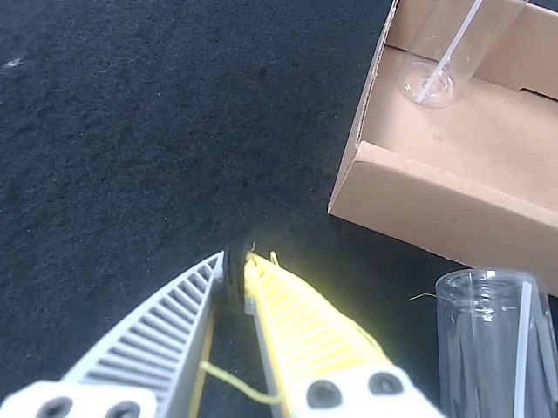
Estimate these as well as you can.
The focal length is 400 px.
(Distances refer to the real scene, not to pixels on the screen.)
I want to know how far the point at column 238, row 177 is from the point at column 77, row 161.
About 8.3 cm
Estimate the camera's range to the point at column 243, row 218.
About 19.9 cm
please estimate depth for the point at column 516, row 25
About 23.7 cm
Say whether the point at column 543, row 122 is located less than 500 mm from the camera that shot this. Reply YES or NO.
YES
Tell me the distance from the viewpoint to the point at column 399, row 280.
About 19.1 cm
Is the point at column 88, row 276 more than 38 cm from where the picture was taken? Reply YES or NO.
NO
